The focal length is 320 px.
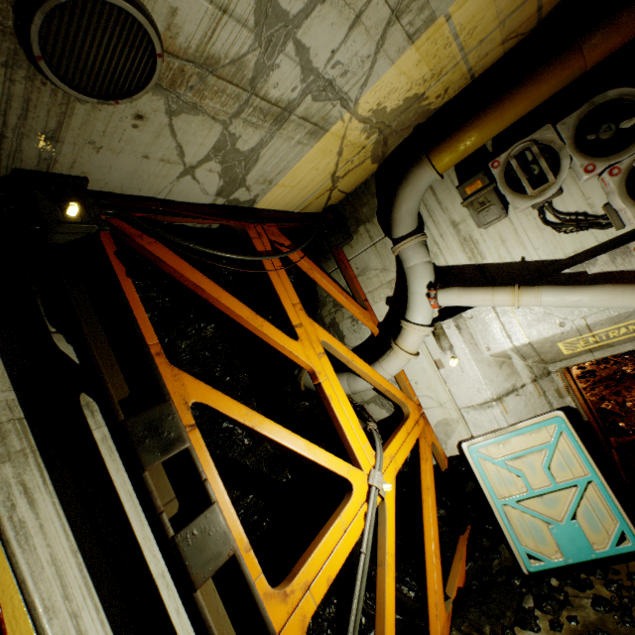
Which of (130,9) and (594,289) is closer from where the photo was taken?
(130,9)

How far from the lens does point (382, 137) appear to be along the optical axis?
5.05 meters

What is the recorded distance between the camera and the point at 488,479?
5191mm

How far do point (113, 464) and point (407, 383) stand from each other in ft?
17.0

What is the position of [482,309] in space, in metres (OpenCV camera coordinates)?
(2.78, -0.14, 5.35)

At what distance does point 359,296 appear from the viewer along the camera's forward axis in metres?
6.73

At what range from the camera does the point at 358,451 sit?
470cm

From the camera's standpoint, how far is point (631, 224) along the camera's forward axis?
407 cm

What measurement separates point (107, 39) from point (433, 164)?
14.3 ft

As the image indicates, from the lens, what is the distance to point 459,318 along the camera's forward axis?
5.55 m

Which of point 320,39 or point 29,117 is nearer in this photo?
point 29,117

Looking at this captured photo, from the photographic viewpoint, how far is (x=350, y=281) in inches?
267

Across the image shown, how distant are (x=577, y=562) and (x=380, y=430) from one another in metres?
3.55

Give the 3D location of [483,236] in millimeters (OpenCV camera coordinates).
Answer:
(2816, -1370, 5379)

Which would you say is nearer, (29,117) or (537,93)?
(29,117)

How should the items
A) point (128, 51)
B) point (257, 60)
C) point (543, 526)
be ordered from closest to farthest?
1. point (128, 51)
2. point (257, 60)
3. point (543, 526)

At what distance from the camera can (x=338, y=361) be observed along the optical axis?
7613mm

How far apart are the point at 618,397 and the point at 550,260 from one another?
5652 mm

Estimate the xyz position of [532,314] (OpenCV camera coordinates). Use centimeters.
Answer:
(336, -5, 497)

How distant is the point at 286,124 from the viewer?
3756mm

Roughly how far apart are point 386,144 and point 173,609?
670cm

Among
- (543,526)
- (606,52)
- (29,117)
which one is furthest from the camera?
(543,526)

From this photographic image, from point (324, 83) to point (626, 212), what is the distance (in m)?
4.03
